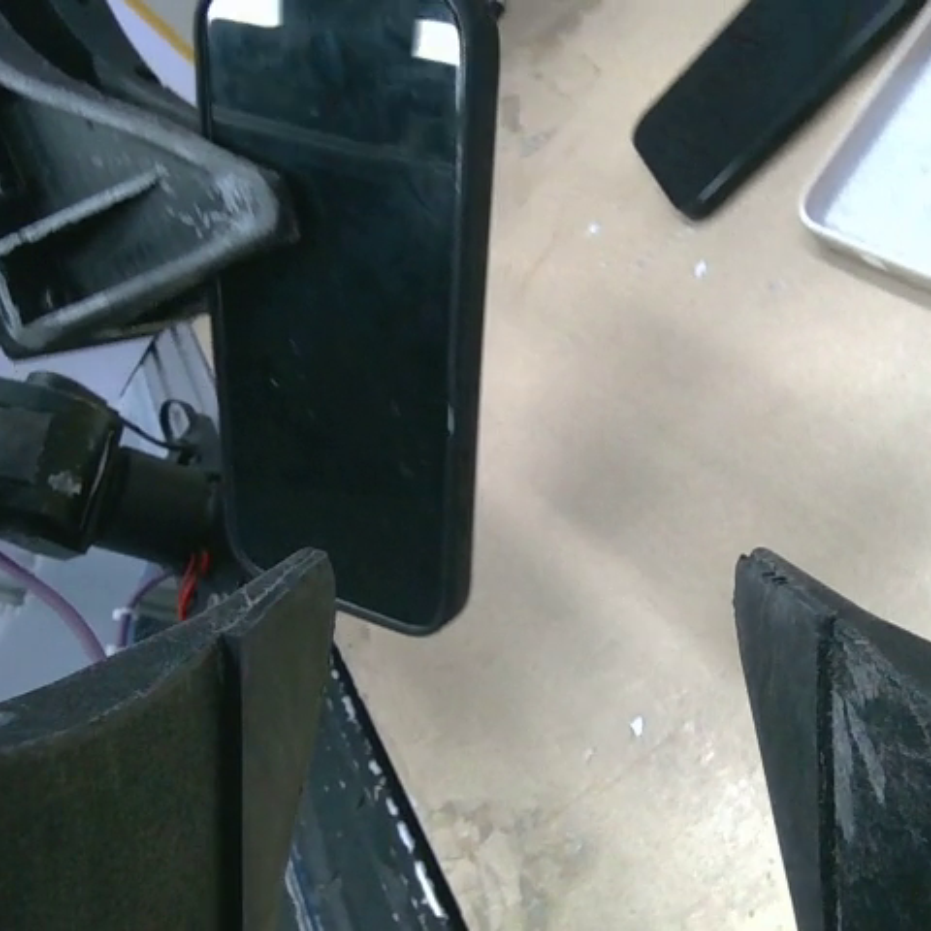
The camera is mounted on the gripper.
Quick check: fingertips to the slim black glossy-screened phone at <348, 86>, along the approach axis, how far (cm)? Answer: 9.1cm
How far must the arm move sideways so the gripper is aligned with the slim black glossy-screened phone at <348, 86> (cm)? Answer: left 3.9cm
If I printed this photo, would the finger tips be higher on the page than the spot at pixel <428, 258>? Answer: no
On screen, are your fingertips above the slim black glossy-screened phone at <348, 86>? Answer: no
